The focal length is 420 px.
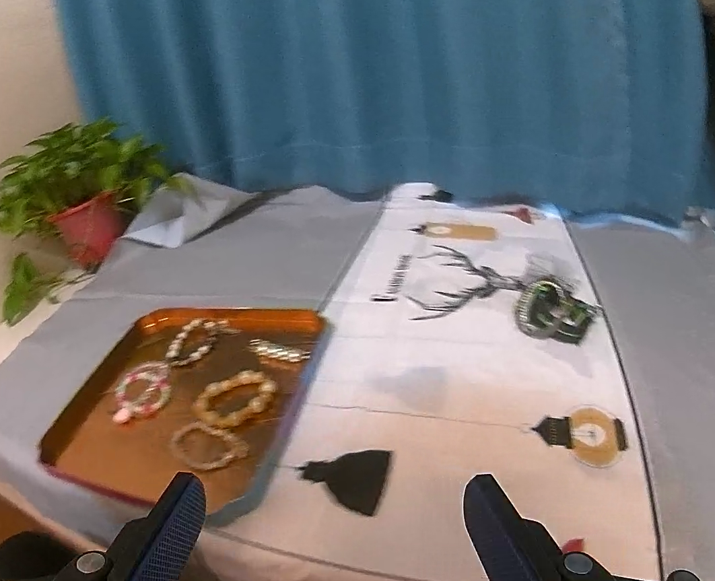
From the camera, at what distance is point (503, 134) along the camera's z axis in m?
0.622

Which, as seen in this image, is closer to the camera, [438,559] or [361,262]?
[438,559]

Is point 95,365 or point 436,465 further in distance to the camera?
point 95,365

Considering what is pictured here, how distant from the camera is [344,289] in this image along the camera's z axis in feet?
1.632

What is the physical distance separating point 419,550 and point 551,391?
0.180 metres

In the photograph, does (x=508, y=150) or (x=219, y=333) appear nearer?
(x=219, y=333)

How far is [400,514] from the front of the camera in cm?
23.7

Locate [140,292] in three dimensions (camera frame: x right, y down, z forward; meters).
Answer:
(-0.331, -0.007, 0.578)

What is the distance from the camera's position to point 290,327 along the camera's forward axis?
0.438 metres

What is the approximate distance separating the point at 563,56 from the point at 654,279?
35.2cm

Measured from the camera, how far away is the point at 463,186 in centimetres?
68.9

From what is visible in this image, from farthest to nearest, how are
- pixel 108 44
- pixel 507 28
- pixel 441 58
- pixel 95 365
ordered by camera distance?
pixel 108 44
pixel 441 58
pixel 507 28
pixel 95 365

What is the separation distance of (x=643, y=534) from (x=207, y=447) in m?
0.335

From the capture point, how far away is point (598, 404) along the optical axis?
0.296 meters

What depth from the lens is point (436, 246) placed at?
0.580 m

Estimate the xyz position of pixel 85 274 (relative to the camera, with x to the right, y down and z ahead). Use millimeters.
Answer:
(-528, -54, 691)

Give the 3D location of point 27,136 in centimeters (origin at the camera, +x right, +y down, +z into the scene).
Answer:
(-68.5, -37.5, 63.7)

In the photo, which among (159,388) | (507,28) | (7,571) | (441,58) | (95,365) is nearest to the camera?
(7,571)

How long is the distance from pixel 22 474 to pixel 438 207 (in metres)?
0.730

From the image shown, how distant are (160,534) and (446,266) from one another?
1.587 ft

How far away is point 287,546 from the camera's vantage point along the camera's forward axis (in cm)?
22.2

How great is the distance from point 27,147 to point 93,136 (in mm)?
199

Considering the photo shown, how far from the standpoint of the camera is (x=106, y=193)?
25.61 inches
